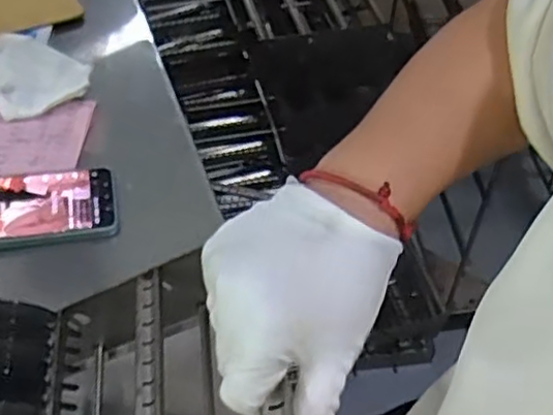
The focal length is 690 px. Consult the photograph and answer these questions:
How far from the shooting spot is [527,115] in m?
0.36

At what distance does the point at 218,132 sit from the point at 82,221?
70.7 cm

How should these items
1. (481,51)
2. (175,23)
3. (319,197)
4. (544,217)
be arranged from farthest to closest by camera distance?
(175,23) > (481,51) > (319,197) > (544,217)

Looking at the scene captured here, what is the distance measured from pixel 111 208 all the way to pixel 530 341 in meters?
0.42

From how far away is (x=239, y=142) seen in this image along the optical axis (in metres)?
1.27

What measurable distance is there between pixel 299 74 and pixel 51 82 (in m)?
0.69

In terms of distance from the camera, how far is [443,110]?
0.38m

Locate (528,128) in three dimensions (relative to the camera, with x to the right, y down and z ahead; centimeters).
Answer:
(13.5, -4.2, 36.7)

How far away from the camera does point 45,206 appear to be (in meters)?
0.60

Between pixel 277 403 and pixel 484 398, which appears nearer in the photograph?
pixel 484 398

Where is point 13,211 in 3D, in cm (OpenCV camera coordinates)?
(-22.5, 0.4, 59.5)

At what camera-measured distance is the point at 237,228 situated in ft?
1.14

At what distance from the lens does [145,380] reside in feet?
1.21

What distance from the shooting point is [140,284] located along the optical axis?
41.0cm

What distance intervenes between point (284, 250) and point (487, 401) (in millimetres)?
113

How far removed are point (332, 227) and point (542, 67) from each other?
135mm

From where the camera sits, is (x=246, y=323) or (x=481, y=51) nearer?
(x=246, y=323)

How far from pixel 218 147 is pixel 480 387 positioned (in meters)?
1.02

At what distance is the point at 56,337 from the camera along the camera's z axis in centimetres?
42.5

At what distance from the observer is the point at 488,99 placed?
14.73 inches

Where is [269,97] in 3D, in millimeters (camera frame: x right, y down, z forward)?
(-13, -201, 1280)

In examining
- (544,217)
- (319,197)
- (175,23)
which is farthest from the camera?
(175,23)

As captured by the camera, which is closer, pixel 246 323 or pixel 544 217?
pixel 544 217
